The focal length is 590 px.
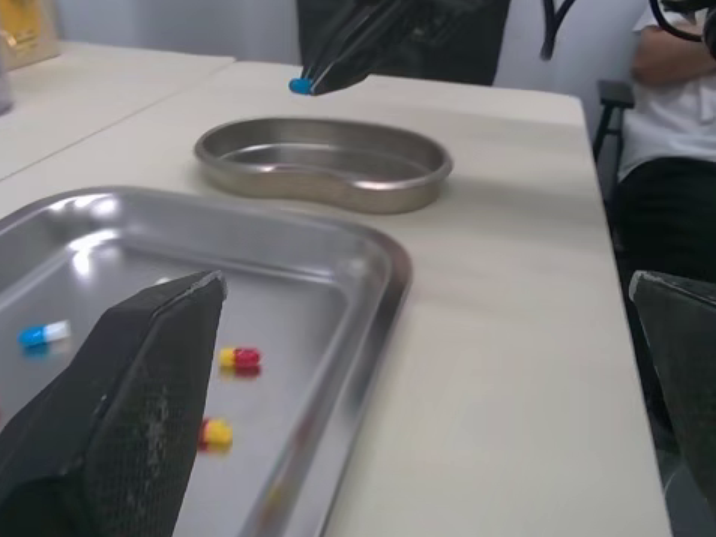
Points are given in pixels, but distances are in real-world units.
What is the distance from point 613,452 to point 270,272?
0.591 ft

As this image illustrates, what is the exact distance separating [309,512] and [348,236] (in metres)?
0.155

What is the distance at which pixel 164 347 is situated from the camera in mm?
75

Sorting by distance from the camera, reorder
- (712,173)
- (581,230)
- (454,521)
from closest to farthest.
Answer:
(454,521), (581,230), (712,173)

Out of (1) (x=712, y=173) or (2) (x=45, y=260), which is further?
(1) (x=712, y=173)

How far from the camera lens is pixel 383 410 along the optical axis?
0.747 ft

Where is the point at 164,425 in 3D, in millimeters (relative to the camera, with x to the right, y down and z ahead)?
(-24, 19, 75)

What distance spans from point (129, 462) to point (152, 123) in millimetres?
469

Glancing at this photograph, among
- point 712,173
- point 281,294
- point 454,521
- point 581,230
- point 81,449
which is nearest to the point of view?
point 81,449

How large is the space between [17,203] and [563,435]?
1.076ft

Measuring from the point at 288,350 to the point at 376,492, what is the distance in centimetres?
8.0

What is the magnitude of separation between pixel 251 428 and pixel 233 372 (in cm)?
3.2

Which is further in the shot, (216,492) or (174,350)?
(216,492)

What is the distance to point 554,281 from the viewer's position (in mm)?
309

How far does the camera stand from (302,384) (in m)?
0.239

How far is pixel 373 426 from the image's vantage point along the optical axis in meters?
0.220

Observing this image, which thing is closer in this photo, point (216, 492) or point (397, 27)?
point (216, 492)

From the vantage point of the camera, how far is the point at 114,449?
0.063 m

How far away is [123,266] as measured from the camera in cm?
31.1

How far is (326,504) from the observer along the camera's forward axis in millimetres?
172

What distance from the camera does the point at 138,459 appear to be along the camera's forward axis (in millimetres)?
68

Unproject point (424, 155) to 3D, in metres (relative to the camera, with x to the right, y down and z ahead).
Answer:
(0.048, -0.081, 0.415)

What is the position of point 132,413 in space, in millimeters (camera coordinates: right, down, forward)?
(-25, 16, 66)
